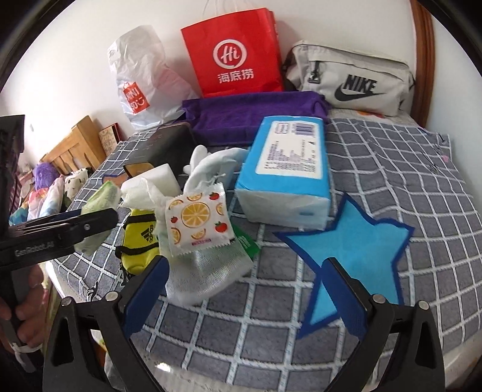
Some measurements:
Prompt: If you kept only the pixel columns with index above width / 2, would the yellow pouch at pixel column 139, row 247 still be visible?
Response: No

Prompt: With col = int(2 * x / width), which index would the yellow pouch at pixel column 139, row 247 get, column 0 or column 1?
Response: Column 0

